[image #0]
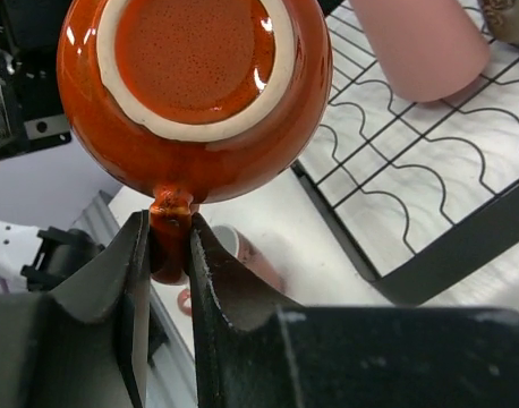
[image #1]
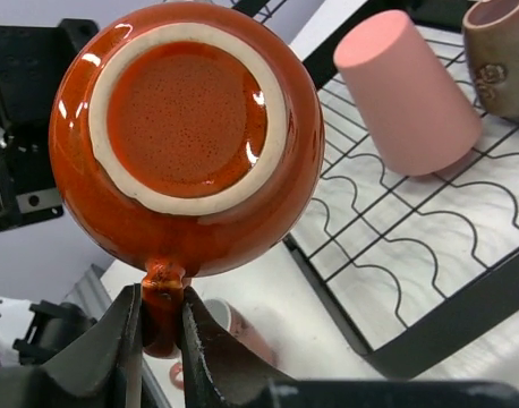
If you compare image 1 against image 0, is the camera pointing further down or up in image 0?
down
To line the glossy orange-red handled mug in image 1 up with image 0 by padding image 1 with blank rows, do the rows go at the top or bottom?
bottom
